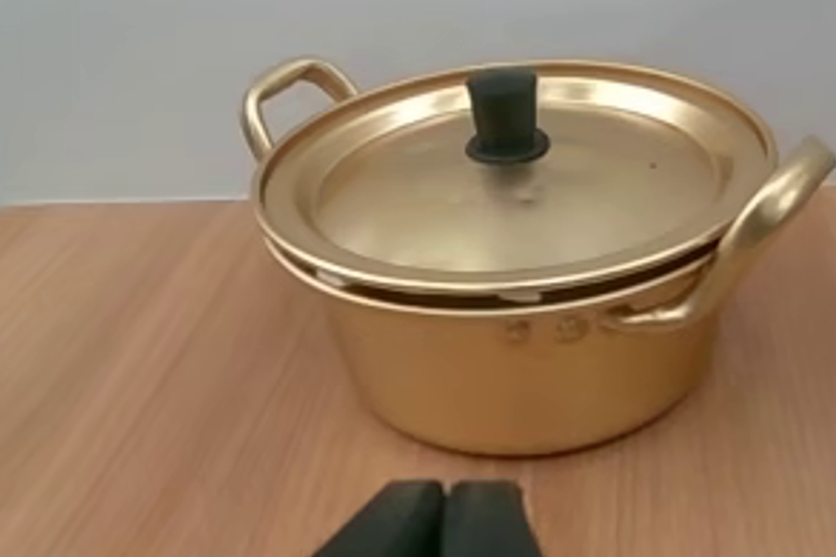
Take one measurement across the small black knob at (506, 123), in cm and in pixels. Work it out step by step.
Real span ≈ 3.0 cm
Opposite edges: (506, 69), (506, 164)
Span in the image = 164 − 69 = 95 px
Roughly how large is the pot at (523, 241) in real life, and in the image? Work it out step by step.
Real span ≈ 13.7 cm
Opposite edges: (276, 254), (755, 259)
Span in the image = √((755 − 276)² + (259 − 254)²) = 479 px
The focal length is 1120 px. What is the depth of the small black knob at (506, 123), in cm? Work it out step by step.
Depth = focal length × real span / span in the image = 1120 × 3.0 / 95 = 35.4 cm
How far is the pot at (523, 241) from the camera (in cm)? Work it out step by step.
Depth = focal length × real span / span in the image = 1120 × 13.7 / 479 = 32.0 cm
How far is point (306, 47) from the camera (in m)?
0.482
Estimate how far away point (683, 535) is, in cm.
31.3
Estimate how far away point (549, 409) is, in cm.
32.9
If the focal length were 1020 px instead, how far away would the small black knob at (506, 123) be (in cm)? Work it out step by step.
Depth = focal length × real span / span in the image = 1020 × 3.0 / 95 = 32.2 cm
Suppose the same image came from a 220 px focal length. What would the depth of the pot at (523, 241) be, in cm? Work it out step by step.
Depth = focal length × real span / span in the image = 220 × 13.7 / 479 = 6.3 cm
